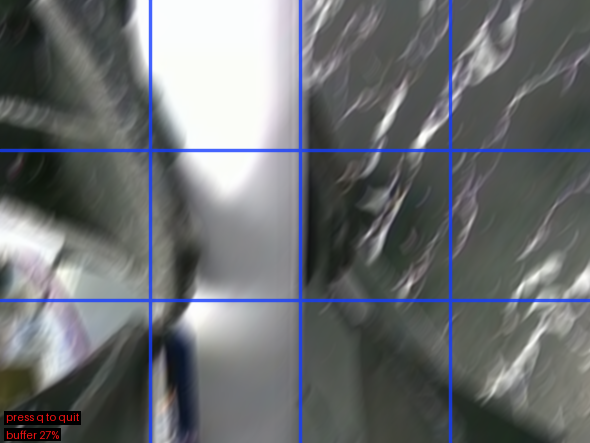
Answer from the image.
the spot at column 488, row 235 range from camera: 354 mm.
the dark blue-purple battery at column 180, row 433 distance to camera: 133 mm.
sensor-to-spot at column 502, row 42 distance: 354 mm.
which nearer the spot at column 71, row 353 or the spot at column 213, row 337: The spot at column 213, row 337.
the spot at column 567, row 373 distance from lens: 313 mm.
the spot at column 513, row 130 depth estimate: 345 mm.
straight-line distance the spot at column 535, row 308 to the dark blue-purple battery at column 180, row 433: 237 mm.
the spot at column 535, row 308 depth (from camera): 329 mm.
